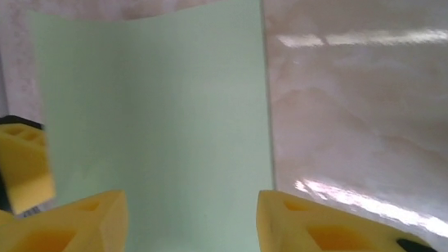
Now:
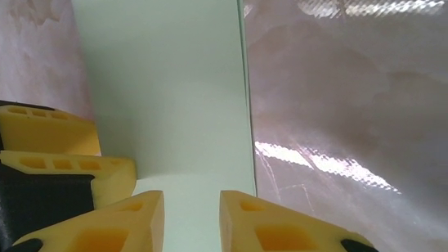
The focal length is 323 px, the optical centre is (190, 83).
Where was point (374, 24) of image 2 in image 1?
[368, 96]
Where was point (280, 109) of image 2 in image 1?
[296, 157]
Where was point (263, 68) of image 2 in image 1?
[283, 122]
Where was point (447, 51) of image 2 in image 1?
[425, 123]
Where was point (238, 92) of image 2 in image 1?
[263, 140]
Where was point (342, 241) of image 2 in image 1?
on the gripper
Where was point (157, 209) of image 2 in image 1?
on the gripper
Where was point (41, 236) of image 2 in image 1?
on the gripper
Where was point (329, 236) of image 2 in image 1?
on the gripper
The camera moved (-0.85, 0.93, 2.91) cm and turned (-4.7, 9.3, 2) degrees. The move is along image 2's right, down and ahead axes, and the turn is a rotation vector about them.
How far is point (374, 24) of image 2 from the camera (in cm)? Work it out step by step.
In image 1: (368, 96)
Lens distortion: small
Corrected for the turn = (368, 96) rotated by (4.7, -9.3, -2) degrees = (305, 65)
Disparity in x = 305 - 374 = -69 px
Pixels from centre = 305 - 190 = 115 px
Depth = (focal length * move right - pixels from centre * move ahead) / disparity = (323 * (-0.85) - 115 * 2.91) / (-69) = (-274.55 - 334.65) / (-69) = -609.2 / (-69) = 8.8 cm
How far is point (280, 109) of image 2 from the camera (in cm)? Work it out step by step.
In image 1: (296, 157)
Lens distortion: small
Corrected for the turn = (296, 157) rotated by (4.7, -9.3, -2) degrees = (241, 125)
Disparity in x = 241 - 280 = -39 px
Pixels from centre = 241 - 190 = 51 px
Depth = (focal length * move right - pixels from centre * move ahead) / disparity = (323 * (-0.85) - 51 * 2.91) / (-39) = (-274.55 - 148.41) / (-39) = -422.96 / (-39) = 10.8 cm
